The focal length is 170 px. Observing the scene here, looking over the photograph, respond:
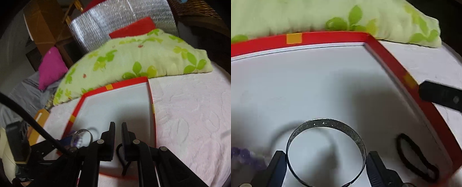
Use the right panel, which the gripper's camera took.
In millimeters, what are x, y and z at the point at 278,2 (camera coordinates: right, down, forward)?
(-104, -152, 236)

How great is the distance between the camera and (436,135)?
0.667 feet

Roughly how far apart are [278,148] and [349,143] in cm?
7.2

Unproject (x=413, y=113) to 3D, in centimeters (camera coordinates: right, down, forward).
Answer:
(9.4, 2.6, 22.7)

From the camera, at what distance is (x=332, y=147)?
16.4cm

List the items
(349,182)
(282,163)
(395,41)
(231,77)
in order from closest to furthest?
1. (282,163)
2. (349,182)
3. (231,77)
4. (395,41)

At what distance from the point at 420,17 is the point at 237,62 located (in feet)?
1.384

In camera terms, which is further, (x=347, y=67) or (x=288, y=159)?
(x=347, y=67)

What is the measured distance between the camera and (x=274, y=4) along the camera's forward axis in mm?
233

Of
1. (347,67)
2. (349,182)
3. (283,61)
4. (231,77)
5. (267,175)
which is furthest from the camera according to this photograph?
(347,67)

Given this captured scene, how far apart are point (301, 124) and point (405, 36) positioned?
333 millimetres

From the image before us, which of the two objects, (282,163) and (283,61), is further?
(283,61)

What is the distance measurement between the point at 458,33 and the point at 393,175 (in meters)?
0.951

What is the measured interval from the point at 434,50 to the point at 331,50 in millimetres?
338

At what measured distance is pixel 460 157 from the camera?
167mm

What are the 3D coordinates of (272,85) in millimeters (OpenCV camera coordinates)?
(-92, -12, 203)

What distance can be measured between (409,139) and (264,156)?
157 millimetres

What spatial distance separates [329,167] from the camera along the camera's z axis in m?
0.149

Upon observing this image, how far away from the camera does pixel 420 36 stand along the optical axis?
39.5 centimetres

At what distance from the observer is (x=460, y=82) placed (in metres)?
0.362

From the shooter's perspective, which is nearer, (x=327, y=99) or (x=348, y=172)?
(x=348, y=172)

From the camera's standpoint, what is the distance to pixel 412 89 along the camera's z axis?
0.238m

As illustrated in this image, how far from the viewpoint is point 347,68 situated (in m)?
0.257
